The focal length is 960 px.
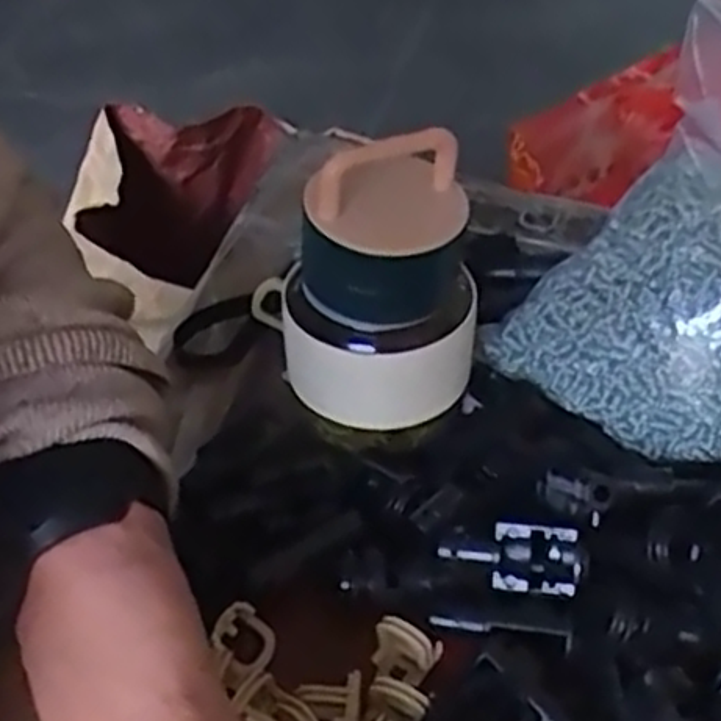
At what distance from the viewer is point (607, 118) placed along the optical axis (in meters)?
0.75

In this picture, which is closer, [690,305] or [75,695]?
[75,695]

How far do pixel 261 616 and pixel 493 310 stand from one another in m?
0.17

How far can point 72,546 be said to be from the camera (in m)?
0.27

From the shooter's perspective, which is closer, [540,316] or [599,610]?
[599,610]

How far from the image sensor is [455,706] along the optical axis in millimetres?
325

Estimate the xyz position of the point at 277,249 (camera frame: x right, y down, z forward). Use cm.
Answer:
(-4.2, -5.6, 48.4)

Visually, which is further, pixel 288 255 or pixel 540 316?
pixel 288 255

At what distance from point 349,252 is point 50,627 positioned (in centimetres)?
15.9

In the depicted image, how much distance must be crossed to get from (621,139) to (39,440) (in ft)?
1.95

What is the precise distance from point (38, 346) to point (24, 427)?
31mm

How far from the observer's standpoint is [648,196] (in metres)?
0.40

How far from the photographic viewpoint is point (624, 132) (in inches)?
29.51

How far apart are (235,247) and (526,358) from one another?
0.17 metres

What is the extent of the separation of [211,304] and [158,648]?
0.746 ft

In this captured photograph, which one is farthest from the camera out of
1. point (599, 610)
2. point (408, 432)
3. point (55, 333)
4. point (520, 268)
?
point (520, 268)

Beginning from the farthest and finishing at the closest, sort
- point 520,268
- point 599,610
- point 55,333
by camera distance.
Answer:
point 520,268 → point 599,610 → point 55,333

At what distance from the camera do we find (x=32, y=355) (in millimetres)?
299

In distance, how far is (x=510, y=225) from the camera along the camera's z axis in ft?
1.57

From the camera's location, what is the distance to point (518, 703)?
0.32 meters

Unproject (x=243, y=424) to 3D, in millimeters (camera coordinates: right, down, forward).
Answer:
(-49, 27, 404)

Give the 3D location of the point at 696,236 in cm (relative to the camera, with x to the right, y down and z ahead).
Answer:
(13.0, -4.8, 37.2)

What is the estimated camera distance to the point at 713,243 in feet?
1.21
